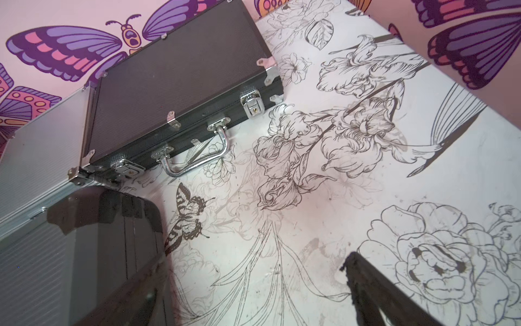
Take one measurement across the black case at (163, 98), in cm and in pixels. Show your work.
Actual size ≈ 29.7 cm
Endpoints: (84, 142), (265, 43)
Size in the image = √((265 − 84)² + (142 − 43)²) = 206 px
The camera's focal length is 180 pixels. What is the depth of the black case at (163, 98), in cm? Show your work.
Distance from the camera = focal length × actual size ÷ size in the image = 180 × 29.7 ÷ 206 = 26.0 cm
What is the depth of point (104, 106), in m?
0.300
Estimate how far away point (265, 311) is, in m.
0.178
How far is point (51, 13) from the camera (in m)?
0.296
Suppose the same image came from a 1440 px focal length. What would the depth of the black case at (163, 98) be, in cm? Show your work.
Distance from the camera = focal length × actual size ÷ size in the image = 1440 × 29.7 ÷ 206 = 207.6 cm
